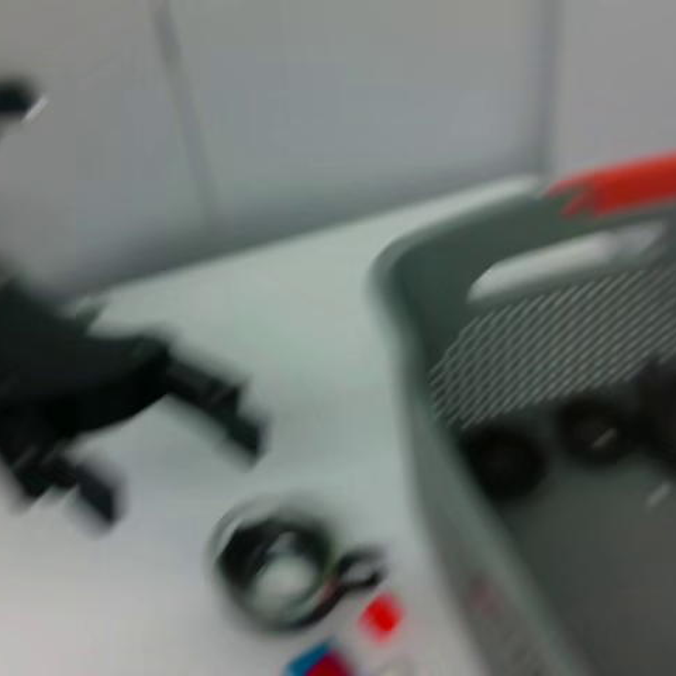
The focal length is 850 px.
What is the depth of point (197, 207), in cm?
76.1
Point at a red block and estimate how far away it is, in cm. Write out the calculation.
Position in the image: (378, 616)
Edge pixels: (368, 631), (396, 603)
Size in pixels = sqrt((396 - 368)^2 + (631 - 603)^2) = 40 px
Physical size ≈ 2.3 cm
Distance from the camera = focal length * physical size / size in pixels = 850 * 2.3 / 40 = 48.9 cm
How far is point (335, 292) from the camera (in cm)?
69.3
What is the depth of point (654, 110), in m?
0.635
